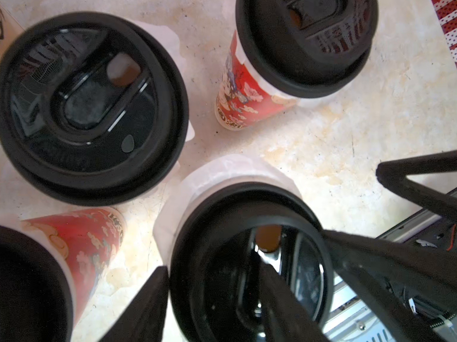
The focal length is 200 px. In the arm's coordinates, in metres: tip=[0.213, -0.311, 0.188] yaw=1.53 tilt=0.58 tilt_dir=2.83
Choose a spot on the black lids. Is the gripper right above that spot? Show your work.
Black lids: pixel (91, 107)
Where the gripper would land: (212, 275)
Offset right in the picture ~ -0.055 m
Offset up in the picture ~ 0.073 m
Picture right, in the arm's axes = (cos(yaw), sin(yaw)) = (cos(1.53), sin(1.53)) = (0.041, 0.999)
Picture up, in the arm's axes = (-sin(yaw), cos(yaw)) = (-0.999, 0.041)
Move = offset right * picture right + offset up * picture up = -0.055 * (0.041, 0.999) + 0.073 * (-0.999, 0.041) = (-0.075, -0.052) m
New position = tip + move = (0.213, -0.311) + (-0.075, -0.052) = (0.138, -0.363) m
Distance to move = sqrt((-0.075)**2 + (-0.052)**2) = 0.091 m
Lined up (within 0.02 m)? 0.091 >= 0.02, so no
